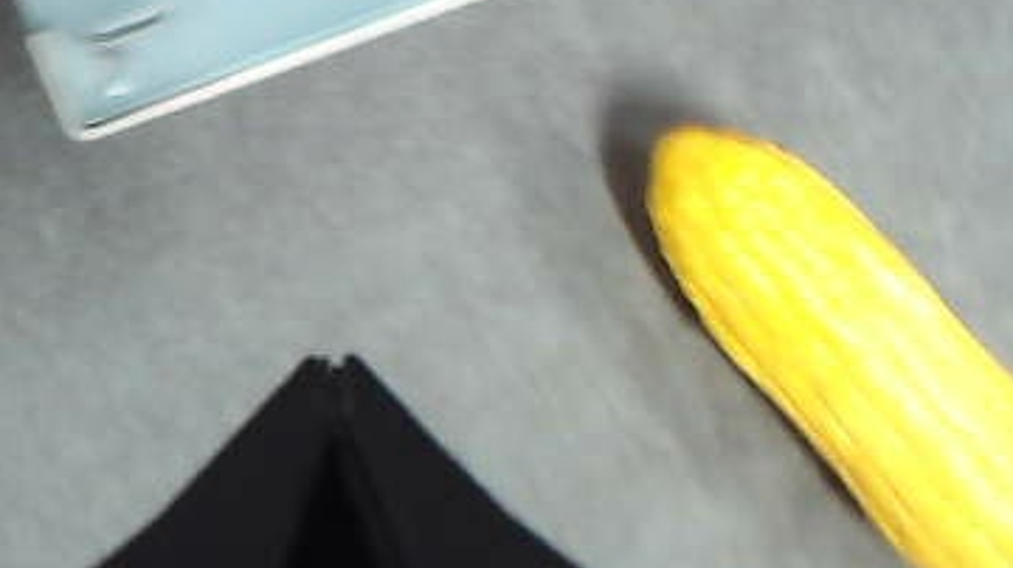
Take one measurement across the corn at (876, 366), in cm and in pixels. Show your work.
Real size ≈ 4.1 cm
Edges: (803, 438), (944, 301)
Apparent size = √((944 - 803)² + (438 - 301)²) = 197 px
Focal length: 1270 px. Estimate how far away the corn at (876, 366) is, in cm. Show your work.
Distance = focal length · real size / apparent size = 1270 · 4.1 / 197 = 26.4 cm
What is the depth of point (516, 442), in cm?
27.5
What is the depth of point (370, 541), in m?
0.096
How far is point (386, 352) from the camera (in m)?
0.268
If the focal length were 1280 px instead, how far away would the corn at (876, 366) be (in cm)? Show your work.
Distance = focal length · real size / apparent size = 1280 · 4.1 / 197 = 26.6 cm
